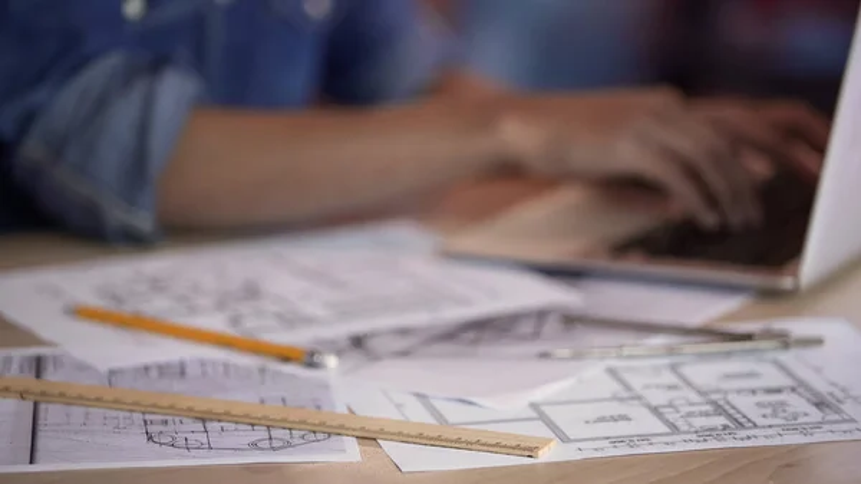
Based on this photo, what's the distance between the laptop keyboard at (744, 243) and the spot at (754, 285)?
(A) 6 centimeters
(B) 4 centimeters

(A) 6 centimeters

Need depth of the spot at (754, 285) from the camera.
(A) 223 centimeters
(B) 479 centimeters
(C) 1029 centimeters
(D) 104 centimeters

(D) 104 centimeters

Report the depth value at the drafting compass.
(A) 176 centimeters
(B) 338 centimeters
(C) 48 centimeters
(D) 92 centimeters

(D) 92 centimeters

